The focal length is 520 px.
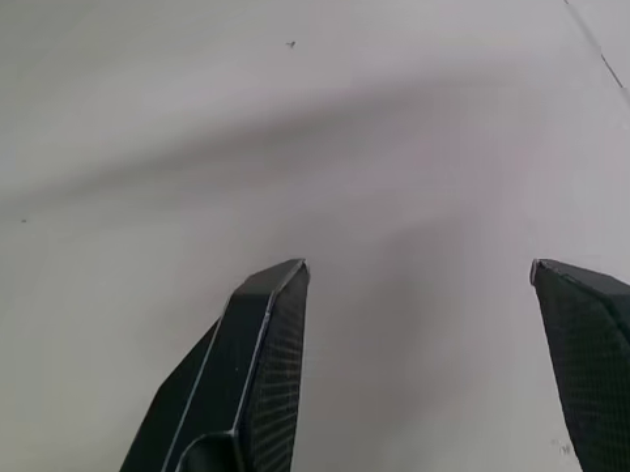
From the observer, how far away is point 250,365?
0.066 metres

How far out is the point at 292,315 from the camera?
0.278ft

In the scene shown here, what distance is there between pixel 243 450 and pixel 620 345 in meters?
0.050

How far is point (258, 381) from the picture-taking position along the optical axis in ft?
0.215

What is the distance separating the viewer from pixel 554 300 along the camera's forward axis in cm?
9.0

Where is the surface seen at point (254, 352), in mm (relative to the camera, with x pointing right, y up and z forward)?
(-8, -15, 67)

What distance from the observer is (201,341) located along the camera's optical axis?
0.070 metres

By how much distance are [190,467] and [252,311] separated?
0.87 inches

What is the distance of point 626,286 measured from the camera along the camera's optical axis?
0.075 metres

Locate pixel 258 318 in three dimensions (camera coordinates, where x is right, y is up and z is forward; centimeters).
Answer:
(-0.8, -1.1, 7.2)

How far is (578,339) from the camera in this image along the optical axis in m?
0.080

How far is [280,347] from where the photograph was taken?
76 millimetres

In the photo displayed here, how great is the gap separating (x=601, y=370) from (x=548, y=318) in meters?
0.024

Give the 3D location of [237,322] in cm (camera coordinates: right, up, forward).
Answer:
(-1.1, -1.2, 7.2)

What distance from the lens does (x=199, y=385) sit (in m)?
0.064
